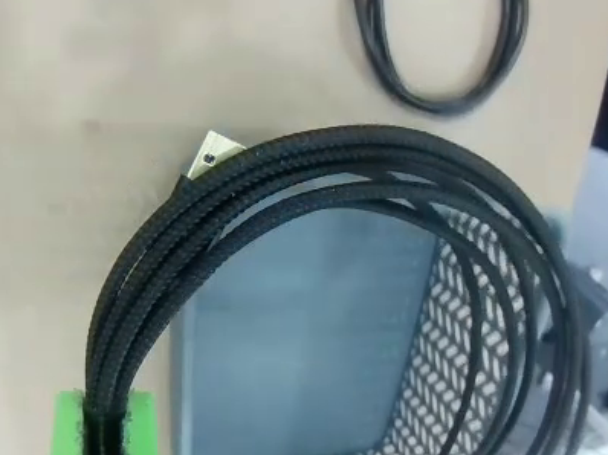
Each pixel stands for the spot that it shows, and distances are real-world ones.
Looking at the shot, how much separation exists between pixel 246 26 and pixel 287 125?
0.071m

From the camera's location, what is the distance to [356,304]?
43.3cm

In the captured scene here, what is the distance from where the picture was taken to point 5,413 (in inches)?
14.62

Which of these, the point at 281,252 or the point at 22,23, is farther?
the point at 281,252

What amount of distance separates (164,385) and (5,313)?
133 millimetres

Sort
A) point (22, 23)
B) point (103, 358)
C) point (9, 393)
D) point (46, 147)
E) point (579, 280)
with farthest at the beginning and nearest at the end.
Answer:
1. point (579, 280)
2. point (9, 393)
3. point (46, 147)
4. point (22, 23)
5. point (103, 358)

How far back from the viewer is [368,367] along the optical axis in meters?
0.461

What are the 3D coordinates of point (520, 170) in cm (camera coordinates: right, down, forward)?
(17.8, -4.9, 43.2)

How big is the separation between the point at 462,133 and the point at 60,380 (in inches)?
14.00

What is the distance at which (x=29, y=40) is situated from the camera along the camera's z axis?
0.953ft

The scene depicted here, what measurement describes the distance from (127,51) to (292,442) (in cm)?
35.0

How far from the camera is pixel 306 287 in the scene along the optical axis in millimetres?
414

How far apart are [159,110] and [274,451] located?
310 millimetres

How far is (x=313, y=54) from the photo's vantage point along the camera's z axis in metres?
0.348

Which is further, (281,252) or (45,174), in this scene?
(281,252)

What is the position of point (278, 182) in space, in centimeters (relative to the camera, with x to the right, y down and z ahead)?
(-0.6, -1.0, 12.3)

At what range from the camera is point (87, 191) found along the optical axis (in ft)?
1.102

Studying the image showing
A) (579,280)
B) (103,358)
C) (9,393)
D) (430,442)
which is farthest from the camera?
(579,280)

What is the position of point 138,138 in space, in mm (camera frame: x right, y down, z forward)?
(-103, -57, 334)

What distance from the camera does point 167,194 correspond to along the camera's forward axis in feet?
1.158

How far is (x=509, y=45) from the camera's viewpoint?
14.69 inches

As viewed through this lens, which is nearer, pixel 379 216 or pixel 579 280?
pixel 379 216

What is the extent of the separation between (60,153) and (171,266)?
0.245m
